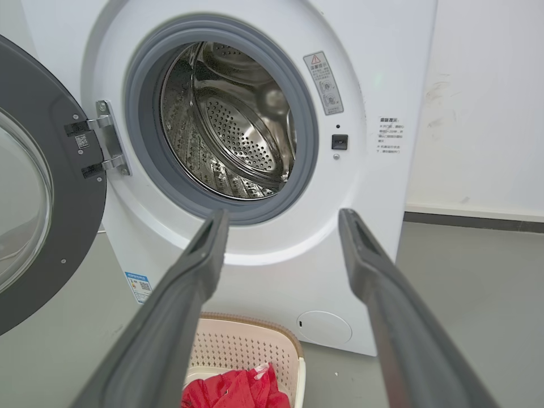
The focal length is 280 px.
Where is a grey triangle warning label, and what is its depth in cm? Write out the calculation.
Pixel: (317, 63)
Opposite edges: (313, 54), (336, 112)
Size in pixels = sqrt((336 - 313)^2 + (112 - 54)^2) = 62 px
Actual size ≈ 8.1 cm
Depth = focal length * actual size / size in pixels = 280 * 8.1 / 62 = 36.6 cm
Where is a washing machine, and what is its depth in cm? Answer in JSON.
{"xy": [191, 108], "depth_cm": 83.8}
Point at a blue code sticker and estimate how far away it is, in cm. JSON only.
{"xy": [137, 281], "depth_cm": 69.5}
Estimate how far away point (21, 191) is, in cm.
40.5
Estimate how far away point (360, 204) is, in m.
0.42
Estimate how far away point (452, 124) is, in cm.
85.6
